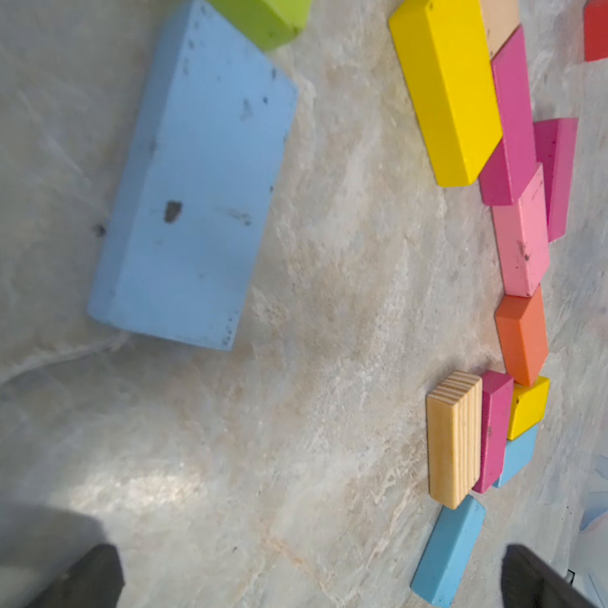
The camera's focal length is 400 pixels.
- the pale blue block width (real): 3.0 centimeters
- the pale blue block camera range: 7.8 centimeters
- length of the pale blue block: 5.8 centimeters
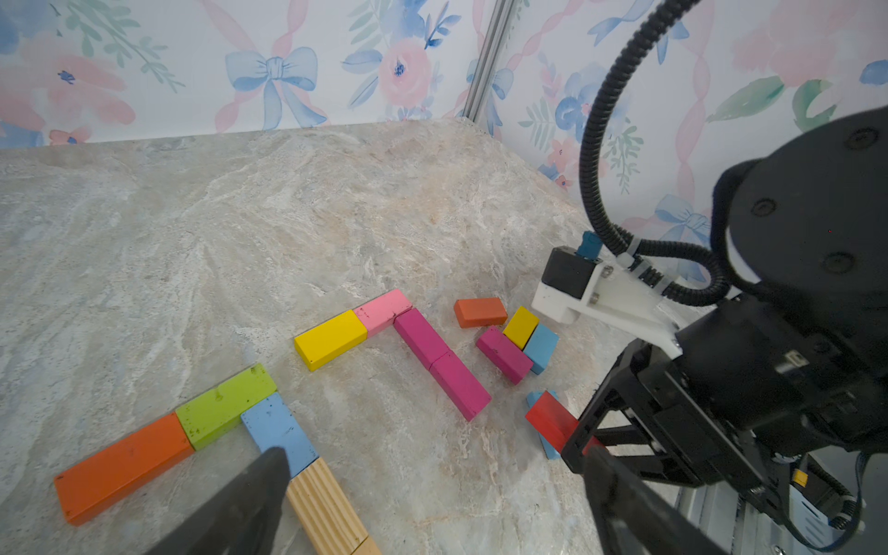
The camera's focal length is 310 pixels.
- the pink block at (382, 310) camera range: 32.0 centimeters
